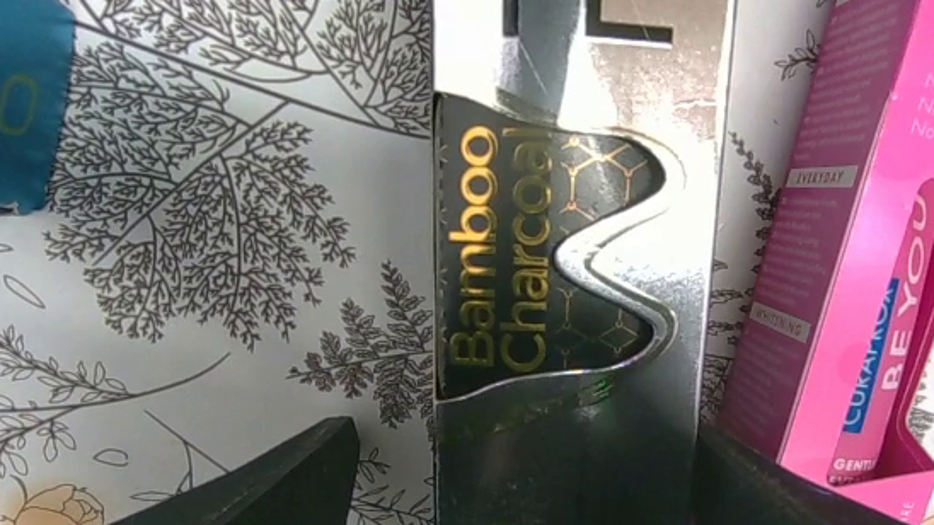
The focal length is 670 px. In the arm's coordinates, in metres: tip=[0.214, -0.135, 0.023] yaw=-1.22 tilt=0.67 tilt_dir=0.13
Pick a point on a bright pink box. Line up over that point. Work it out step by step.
Bright pink box: pixel (859, 249)
Going straight down, the gripper lands at: (517, 438)
Gap right in the image ≈ 0.059 m
Gap up in the image ≈ 0.044 m
Image right, in the arm's axes = (cos(yaw), sin(yaw)) = (cos(-1.22), sin(-1.22)) = (0.344, -0.939)
Image up, in the arm's axes = (-sin(yaw), cos(yaw)) = (0.939, 0.344)
Move = gap right × image right + gap up × image up = 0.059 × (0.344, -0.939) + 0.044 × (0.939, 0.344) = (0.062, -0.040) m
Goal = tip + move = (0.214, -0.135) + (0.062, -0.040) = (0.276, -0.175) m
Distance to move = √(0.062² + (-0.040)²) = 0.074 m
Lined up before the move (within 0.02 m)? 0.074 ≥ 0.02, so no
